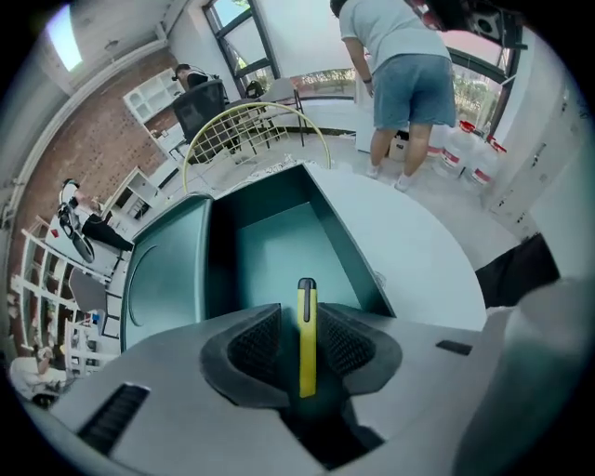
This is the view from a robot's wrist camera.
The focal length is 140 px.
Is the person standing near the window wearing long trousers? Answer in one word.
No

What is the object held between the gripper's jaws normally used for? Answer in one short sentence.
It is a utility knife, normally used for cutting things such as cardboard or paper.

How far does the point at (282, 164) lie from the point of view of this shot (meters)? Round it.
The depth is 0.6 meters.

Would you say the point at (323, 134) lies more than 4 meters from where the camera is?
no

Need the closer of the teal box floor at (279, 242) and the point at (289, 141) to the camera.
The teal box floor at (279, 242) is nearer.

What distance is the point at (322, 165) from the camera at (meters)? Round it.
1.3 meters or so.

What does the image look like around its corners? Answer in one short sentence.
The corners are black because of the round fisheye view.

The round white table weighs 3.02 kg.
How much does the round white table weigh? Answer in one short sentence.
The round white table weighs 3.02 kg.

